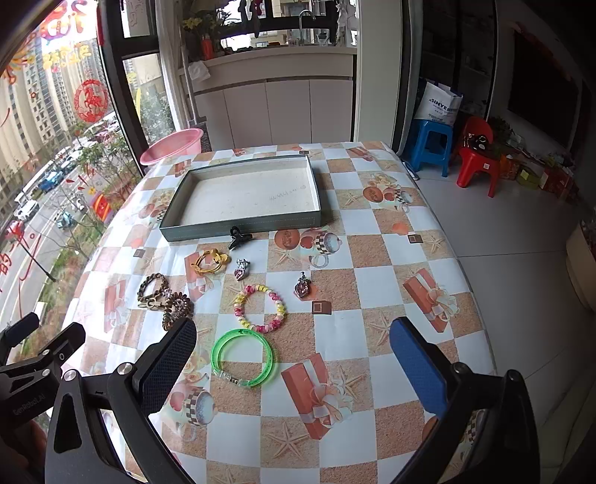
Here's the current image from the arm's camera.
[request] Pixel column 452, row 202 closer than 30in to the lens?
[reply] No.
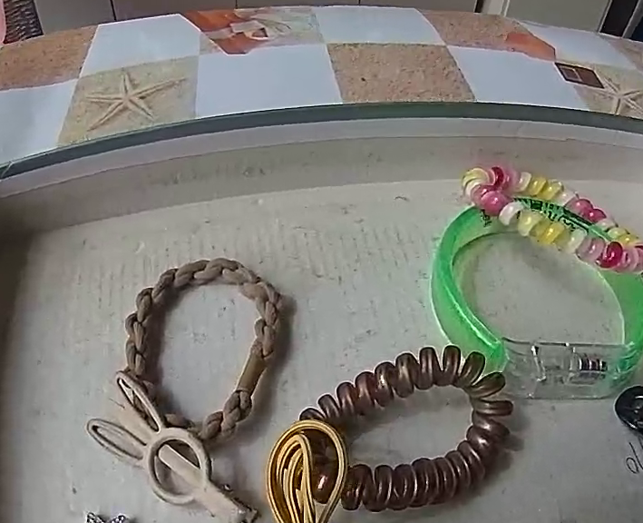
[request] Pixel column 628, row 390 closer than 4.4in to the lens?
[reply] No.
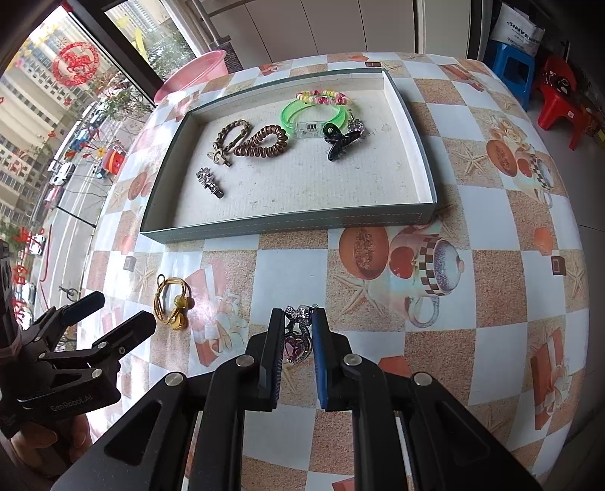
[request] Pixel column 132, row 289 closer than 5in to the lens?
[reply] No.
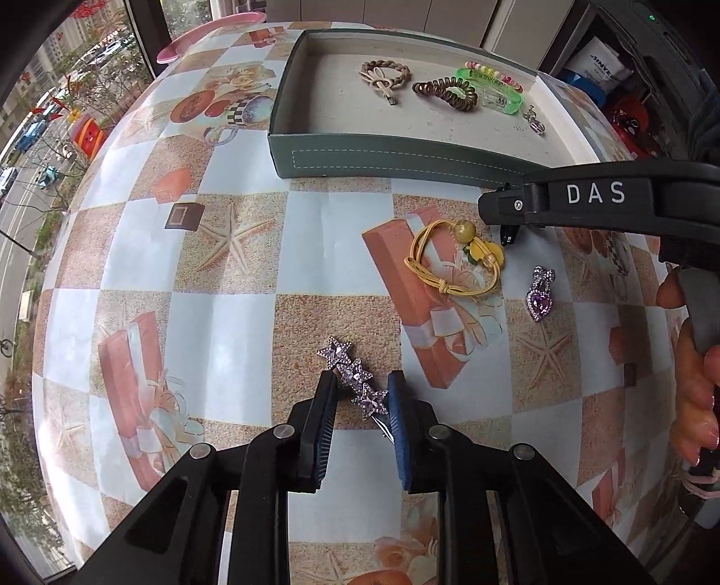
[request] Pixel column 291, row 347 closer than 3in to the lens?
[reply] No.
